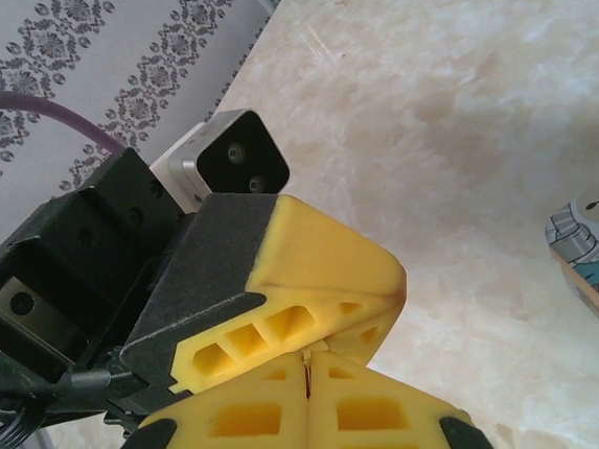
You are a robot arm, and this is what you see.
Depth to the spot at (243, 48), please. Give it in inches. It's 27.7 inches away.
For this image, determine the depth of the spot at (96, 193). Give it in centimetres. Roughly 12.1 centimetres from the viewpoint.
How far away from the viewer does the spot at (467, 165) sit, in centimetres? Approximately 32.9 centimetres.
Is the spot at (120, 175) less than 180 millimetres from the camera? yep
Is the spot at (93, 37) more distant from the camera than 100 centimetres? nope
